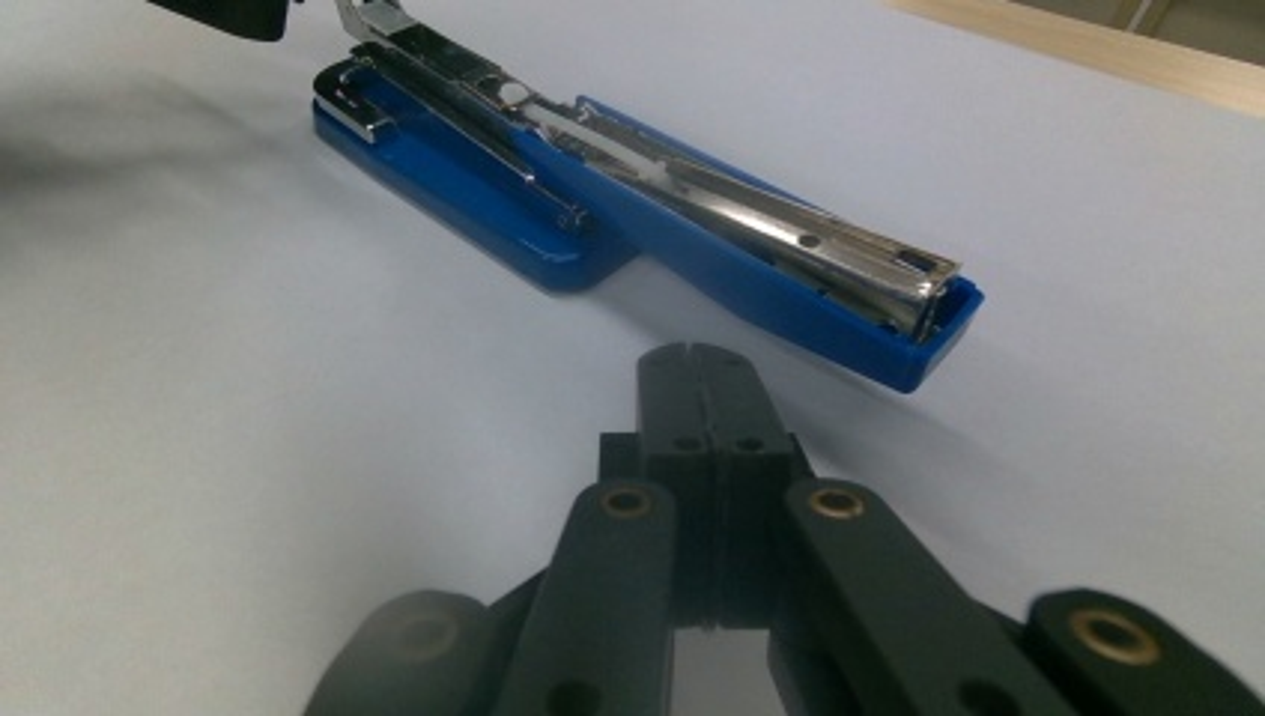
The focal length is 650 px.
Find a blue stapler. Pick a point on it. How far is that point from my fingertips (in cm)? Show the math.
Where the fingertips would meet: at (682, 406), depth ≈ 11.2 cm
Blue stapler: at (568, 186), depth ≈ 16.1 cm
Forward = object depth - fingertip depth = 16.1 - 11.2 = 4.9 cm
Right of the fingertips ≈ -2.4 cm
Down from the fingertips ≈ -5.1 cm
Straight-line distance = √(forward² + right² + down²) = √(4.9² + (-2.4)² + (-5.1)²) = 7.5 cm
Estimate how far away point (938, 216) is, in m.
0.190
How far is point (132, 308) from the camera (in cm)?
16.8
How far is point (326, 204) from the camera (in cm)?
19.6
